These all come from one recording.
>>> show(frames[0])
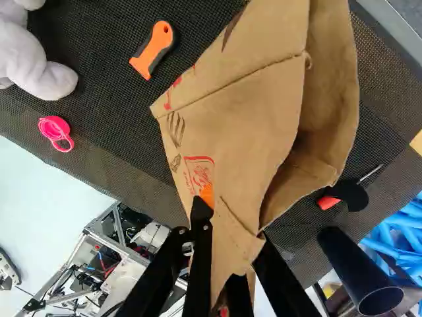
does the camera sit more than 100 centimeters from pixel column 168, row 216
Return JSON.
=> {"estimate": false}
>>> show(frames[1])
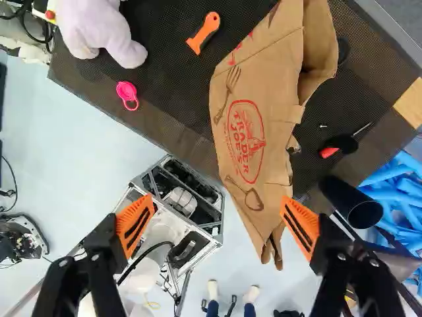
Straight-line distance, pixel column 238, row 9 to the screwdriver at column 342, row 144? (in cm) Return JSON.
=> {"estimate_cm": 47.0}
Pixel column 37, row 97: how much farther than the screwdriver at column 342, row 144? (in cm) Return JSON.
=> {"estimate_cm": 71.5}
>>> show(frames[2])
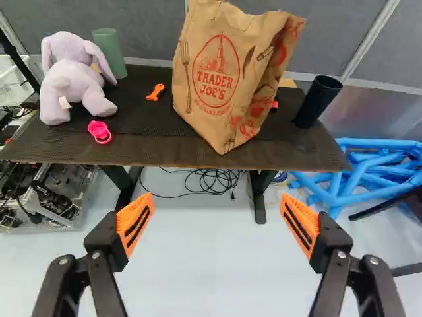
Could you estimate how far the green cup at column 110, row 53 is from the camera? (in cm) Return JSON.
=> {"estimate_cm": 60.9}
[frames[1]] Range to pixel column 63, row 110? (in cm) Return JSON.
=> {"estimate_cm": 119.8}
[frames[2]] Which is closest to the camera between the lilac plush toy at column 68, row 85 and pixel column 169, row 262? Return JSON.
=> {"estimate": "lilac plush toy at column 68, row 85"}
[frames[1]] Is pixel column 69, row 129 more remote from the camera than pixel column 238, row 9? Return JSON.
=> {"estimate": true}
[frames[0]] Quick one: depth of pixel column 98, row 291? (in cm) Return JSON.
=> {"estimate_cm": 67.0}
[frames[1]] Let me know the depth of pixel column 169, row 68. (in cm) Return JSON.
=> {"estimate_cm": 46.4}
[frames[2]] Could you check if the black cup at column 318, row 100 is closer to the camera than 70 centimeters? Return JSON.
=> {"estimate": true}
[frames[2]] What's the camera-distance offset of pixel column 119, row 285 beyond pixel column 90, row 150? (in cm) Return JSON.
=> {"estimate_cm": 31.8}
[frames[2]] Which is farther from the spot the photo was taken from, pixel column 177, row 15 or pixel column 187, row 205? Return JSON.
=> {"estimate": "pixel column 187, row 205"}
